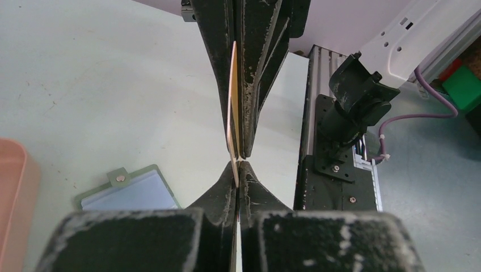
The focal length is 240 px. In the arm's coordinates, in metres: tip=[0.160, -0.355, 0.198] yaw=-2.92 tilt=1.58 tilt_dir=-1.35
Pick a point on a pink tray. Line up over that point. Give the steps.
Pink tray: at (15, 153)
Spot straight below the gripper: (239, 165)
Gap right in the picture ≈ -0.245 m
Gap up in the picture ≈ 0.092 m
Picture right, in the arm's axes = (cos(yaw), sin(yaw)) = (cos(-2.92), sin(-2.92)) = (-0.976, -0.220)
Picture up, in the arm's axes = (-sin(yaw), cos(yaw)) = (0.220, -0.976)
Move = gap right × picture right + gap up × picture up = -0.245 × (-0.976, -0.220) + 0.092 × (0.220, -0.976) = (0.259, -0.036) m
Target = tip + move = (0.160, -0.355) + (0.259, -0.036) = (0.419, -0.391) m
Length of the move = √(0.259² + (-0.036)²) = 0.261 m
Lined up already (within 0.02 m)? 0.261 ≥ 0.02, so no
